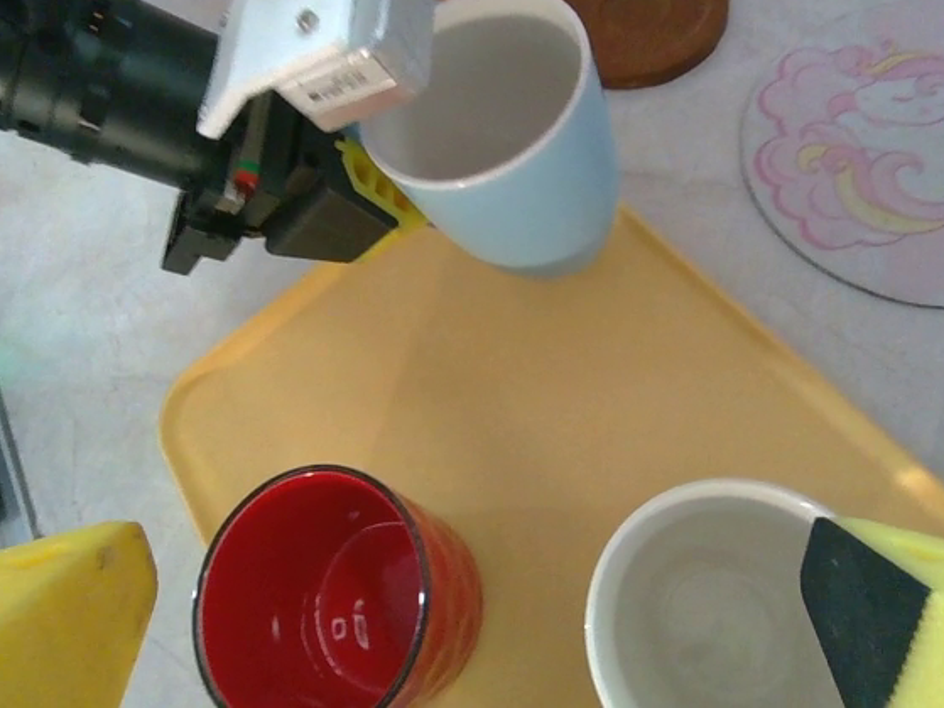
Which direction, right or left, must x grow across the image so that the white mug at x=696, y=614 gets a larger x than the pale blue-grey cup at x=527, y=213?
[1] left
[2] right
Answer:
[2]
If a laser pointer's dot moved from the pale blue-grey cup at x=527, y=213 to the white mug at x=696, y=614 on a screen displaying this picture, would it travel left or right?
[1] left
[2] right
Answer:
[2]
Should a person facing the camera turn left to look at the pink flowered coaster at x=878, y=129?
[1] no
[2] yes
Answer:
[2]
